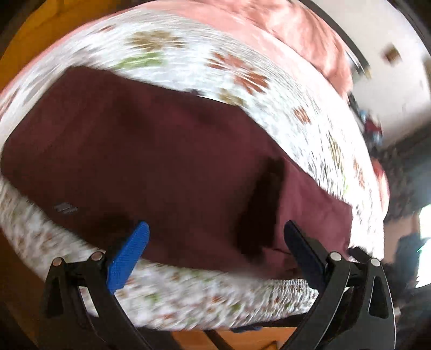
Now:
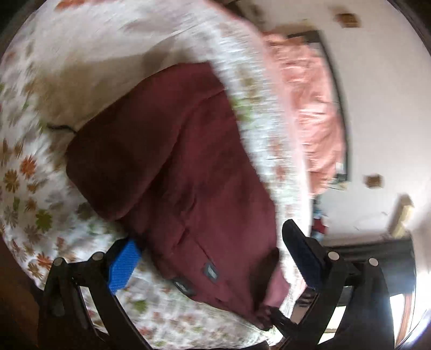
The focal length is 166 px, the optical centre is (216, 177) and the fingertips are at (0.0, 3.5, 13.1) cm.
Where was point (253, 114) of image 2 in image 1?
[165, 54]
